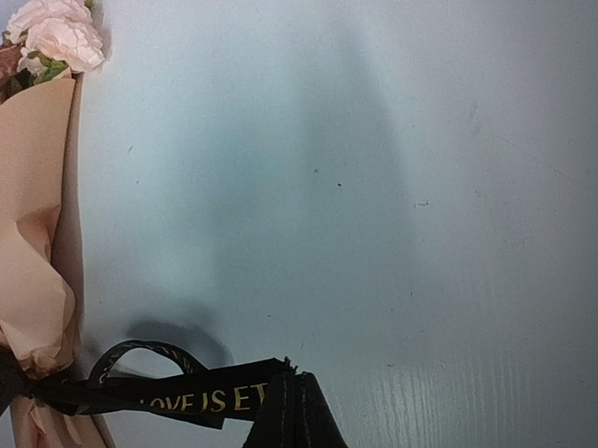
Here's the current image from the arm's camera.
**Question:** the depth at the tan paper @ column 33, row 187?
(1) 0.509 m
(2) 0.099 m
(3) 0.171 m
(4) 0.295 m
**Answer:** (3) 0.171 m

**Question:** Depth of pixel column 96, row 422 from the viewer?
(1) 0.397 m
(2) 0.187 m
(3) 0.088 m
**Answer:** (2) 0.187 m

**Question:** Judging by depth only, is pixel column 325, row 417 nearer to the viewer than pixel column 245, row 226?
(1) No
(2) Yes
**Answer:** (2) Yes

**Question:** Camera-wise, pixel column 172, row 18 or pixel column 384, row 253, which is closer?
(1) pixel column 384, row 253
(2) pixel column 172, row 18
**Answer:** (1) pixel column 384, row 253

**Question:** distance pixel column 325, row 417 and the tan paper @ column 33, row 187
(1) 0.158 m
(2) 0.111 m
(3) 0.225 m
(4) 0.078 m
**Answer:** (3) 0.225 m

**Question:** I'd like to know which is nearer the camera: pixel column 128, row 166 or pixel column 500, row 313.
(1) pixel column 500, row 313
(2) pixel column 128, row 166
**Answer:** (1) pixel column 500, row 313

